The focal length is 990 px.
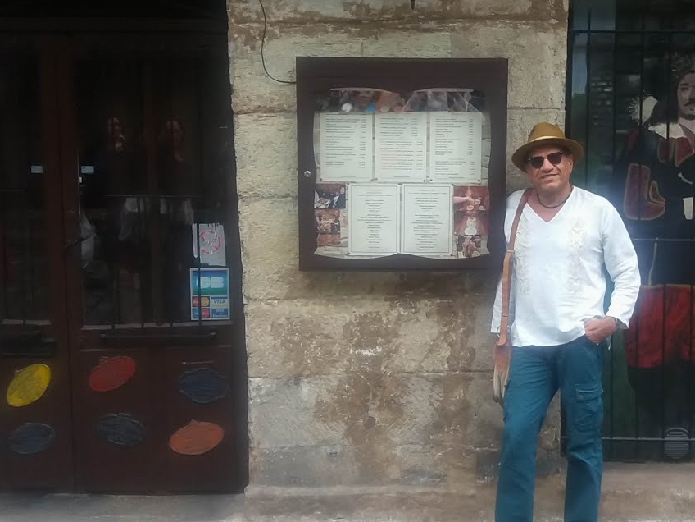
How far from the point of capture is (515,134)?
177 inches

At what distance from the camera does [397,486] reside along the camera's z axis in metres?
4.75

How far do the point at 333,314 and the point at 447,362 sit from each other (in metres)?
0.58

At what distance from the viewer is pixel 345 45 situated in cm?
451

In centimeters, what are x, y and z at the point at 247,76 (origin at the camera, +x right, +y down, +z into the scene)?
(-45, -83, 453)

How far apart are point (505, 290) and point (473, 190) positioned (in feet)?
1.86

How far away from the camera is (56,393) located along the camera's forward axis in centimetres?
509

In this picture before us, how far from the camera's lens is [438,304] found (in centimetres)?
464

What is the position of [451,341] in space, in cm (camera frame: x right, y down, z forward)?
(49, 38, 466)

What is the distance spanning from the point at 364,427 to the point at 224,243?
1.13 m

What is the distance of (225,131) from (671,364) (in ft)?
8.26

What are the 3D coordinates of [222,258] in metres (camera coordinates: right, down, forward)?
(-0.61, -0.02, 4.99)

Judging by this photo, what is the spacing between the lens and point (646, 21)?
4.65 meters

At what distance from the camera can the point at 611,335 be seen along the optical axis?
4546 millimetres

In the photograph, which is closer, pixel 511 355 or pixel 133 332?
pixel 511 355

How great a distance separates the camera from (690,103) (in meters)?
4.69

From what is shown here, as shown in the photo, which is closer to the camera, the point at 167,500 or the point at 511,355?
the point at 511,355

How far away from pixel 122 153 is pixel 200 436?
4.78 feet

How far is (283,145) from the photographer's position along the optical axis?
4579mm

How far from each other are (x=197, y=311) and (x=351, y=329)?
0.84 metres
